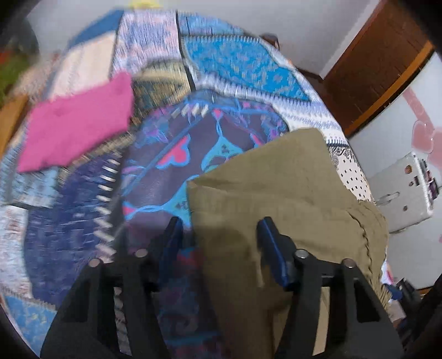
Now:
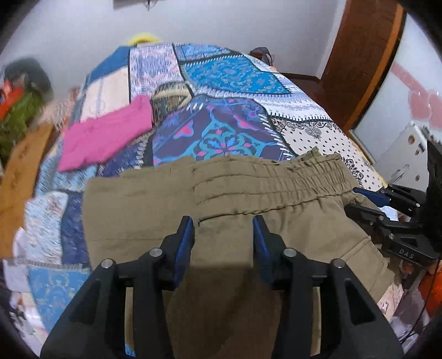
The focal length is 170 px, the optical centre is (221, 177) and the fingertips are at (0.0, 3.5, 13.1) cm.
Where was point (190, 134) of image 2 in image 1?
[184, 161]
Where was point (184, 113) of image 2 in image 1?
[179, 119]
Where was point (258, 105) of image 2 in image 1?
[279, 118]
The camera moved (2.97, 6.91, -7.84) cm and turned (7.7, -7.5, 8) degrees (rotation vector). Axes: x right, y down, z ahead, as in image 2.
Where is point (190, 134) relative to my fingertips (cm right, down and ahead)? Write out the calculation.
In image 1: (184, 161)
Lens distortion: small
Without the rotation = (184, 161) rotated by (-7.7, 7.5, -8) degrees = (207, 188)
Shift in y = 188 - 134 = 54 px
Pixels from centre = 188 - 177 = 11 px
Depth = (focal length · move down - pixels from centre · move ahead) / shift = (170 · 6.91 - 11 · (-7.84)) / 54 = (1174.7 - (-86.24)) / 54 = 1260.94 / 54 = 23.4 cm
Right of the camera ≈ -4.5 cm
Down from the camera ≈ -6.2 cm
From the fingertips = (right, down, depth) - fingertips = (-4.5, -6.2, 23.4) - (0.0, 3.5, 13.1) = (-4.5, -9.7, 10.3) cm
Between the fingers? no
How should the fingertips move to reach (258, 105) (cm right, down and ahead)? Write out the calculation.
In image 1: (279, 118)
Lens distortion: small
Without the rotation = (279, 118) rotated by (-7.7, 7.5, -8) degrees = (295, 131)
Shift in x = 295 - 258 = 37 px
Pixels from centre = 295 - 221 = 74 px
Depth = (focal length · move right - pixels from centre · move ahead) / shift = (170 · 2.97 - 74 · (-7.84)) / 37 = (504.9 - (-580.16)) / 37 = 1085.06 / 37 = 29.3 cm
Right of the camera ≈ 6.8 cm
Down from the camera ≈ -13.5 cm
From the fingertips = (right, down, depth) - fingertips = (6.8, -13.5, 29.3) - (0.0, 3.5, 13.1) = (6.8, -17.0, 16.2) cm
Between the fingers? no
